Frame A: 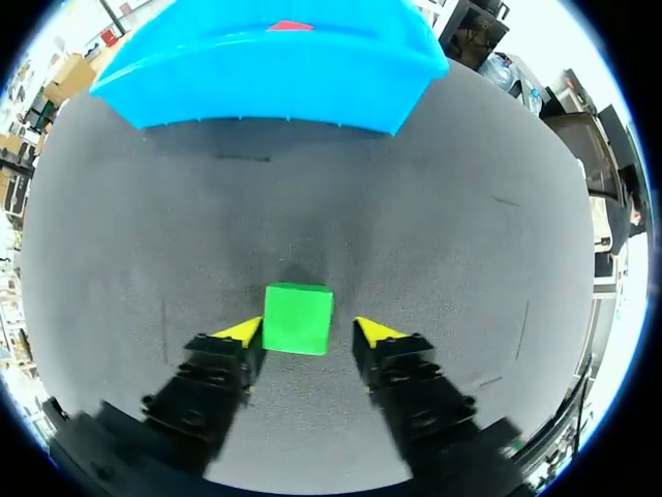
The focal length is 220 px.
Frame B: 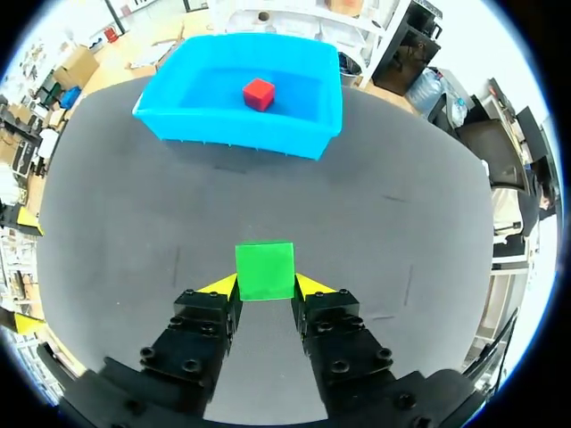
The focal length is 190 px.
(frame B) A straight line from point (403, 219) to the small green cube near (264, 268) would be 20.2 cm long.
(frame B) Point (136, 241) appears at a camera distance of 18.8 cm.
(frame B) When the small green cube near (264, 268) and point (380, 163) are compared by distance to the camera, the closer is the small green cube near (264, 268).
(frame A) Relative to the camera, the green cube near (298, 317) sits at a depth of 8.7 cm.
